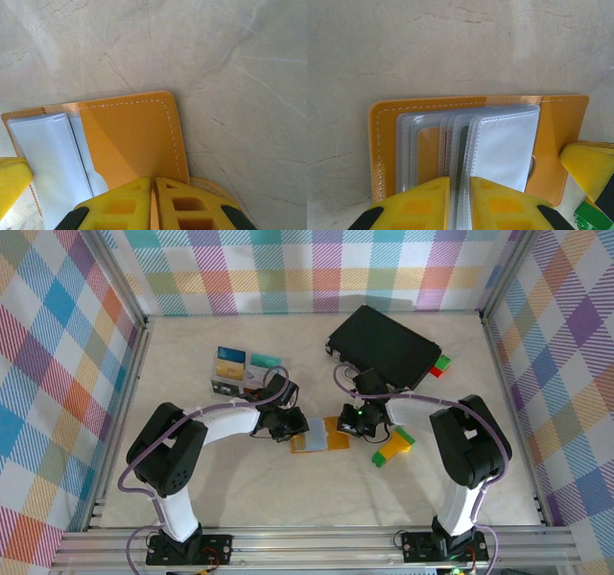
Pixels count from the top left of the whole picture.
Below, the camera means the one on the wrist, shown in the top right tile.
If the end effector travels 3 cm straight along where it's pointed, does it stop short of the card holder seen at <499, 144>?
no
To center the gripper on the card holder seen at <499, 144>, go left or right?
right
